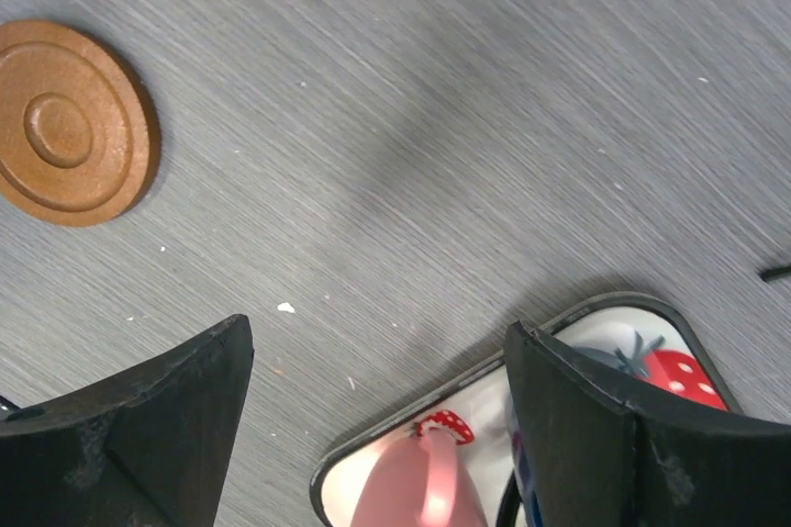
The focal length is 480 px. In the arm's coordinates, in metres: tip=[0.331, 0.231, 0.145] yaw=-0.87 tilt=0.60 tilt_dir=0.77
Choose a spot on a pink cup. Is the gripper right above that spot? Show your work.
Pink cup: at (410, 490)
Spot straight below the gripper: (392, 237)
Offset right in the picture ≈ 0.012 m
Offset up in the picture ≈ -0.120 m
Picture right, in the arm's axes = (cos(yaw), sin(yaw)) = (cos(-0.87), sin(-0.87)) = (0.645, -0.764)
Picture up, in the arm's axes = (-sin(yaw), cos(yaw)) = (0.764, 0.645)
Move = offset right × picture right + offset up × picture up = 0.012 × (0.645, -0.764) + (-0.120) × (0.764, 0.645) = (-0.084, -0.087) m
Target = tip + move = (0.331, 0.231) + (-0.084, -0.087) = (0.247, 0.144) m
Length of the move = √((-0.084)² + (-0.087)²) = 0.121 m
Lined up (within 0.02 m)? 0.121 ≥ 0.02, so no
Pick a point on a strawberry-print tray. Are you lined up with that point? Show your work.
Strawberry-print tray: at (630, 301)
Spot straight below the gripper: (392, 237)
Offset right in the picture ≈ 0.134 m
Offset up in the picture ≈ -0.033 m
Picture right, in the arm's axes = (cos(yaw), sin(yaw)) = (cos(-0.87), sin(-0.87)) = (0.645, -0.764)
Picture up, in the arm's axes = (-sin(yaw), cos(yaw)) = (0.764, 0.645)
Move = offset right × picture right + offset up × picture up = 0.134 × (0.645, -0.764) + (-0.033) × (0.764, 0.645) = (0.061, -0.124) m
Target = tip + move = (0.331, 0.231) + (0.061, -0.124) = (0.392, 0.107) m
Length of the move = √(0.061² + (-0.124)²) = 0.138 m
Lined up (within 0.02 m)? 0.138 ≥ 0.02, so no
